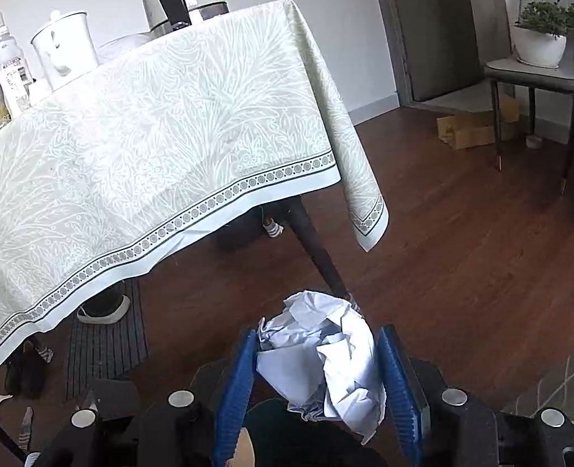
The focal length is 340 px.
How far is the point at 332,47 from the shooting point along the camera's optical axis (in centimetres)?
175.8

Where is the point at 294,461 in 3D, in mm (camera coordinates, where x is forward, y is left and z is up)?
(497, -5, -392)

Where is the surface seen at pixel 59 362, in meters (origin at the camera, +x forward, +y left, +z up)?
(1.022, 0.879, -0.473)

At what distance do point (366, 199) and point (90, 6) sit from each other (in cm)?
160.5

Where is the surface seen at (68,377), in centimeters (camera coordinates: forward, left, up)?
(94.3, 78.2, -49.1)

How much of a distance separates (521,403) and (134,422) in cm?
23.9

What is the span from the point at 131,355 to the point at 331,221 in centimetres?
83.0

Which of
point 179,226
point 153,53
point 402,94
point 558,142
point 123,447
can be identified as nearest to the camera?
point 123,447

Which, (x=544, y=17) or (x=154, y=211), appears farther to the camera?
(x=544, y=17)

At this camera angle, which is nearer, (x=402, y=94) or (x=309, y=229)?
(x=309, y=229)

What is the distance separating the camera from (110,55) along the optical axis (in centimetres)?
52.8

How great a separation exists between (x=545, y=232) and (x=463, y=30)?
6.586 feet

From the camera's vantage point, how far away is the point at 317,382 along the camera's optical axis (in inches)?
3.83

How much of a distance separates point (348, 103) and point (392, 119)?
29.0 centimetres

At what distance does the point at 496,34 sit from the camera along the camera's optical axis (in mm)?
1901

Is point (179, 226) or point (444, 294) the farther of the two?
point (444, 294)

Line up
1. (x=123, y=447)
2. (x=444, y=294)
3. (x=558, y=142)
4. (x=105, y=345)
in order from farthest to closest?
(x=558, y=142) > (x=105, y=345) > (x=444, y=294) > (x=123, y=447)

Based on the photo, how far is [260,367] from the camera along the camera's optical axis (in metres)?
0.10

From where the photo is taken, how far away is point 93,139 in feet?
1.20

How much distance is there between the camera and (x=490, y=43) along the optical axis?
1995 mm

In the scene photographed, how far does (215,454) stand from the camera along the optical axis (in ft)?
0.21

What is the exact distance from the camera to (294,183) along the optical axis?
0.50m

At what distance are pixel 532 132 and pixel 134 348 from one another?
1.88m
